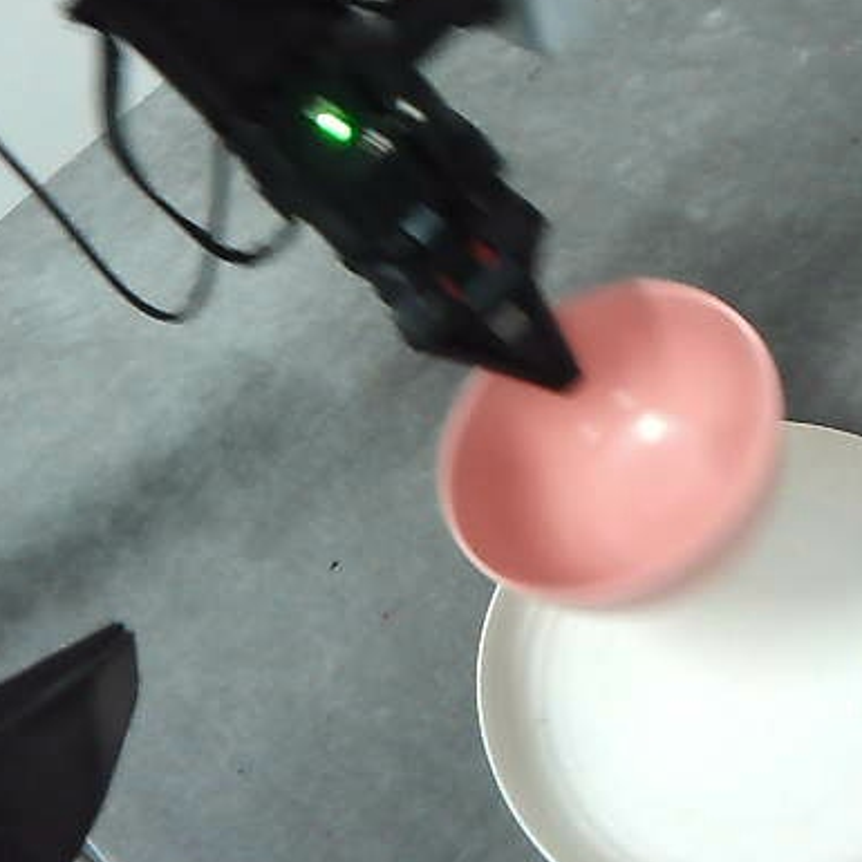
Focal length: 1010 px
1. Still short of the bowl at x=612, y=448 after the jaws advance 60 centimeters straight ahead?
no
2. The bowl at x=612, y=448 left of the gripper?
no
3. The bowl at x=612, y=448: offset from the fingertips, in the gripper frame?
4.0 centimeters to the right, 8.0 centimeters down and 24.8 centimeters forward
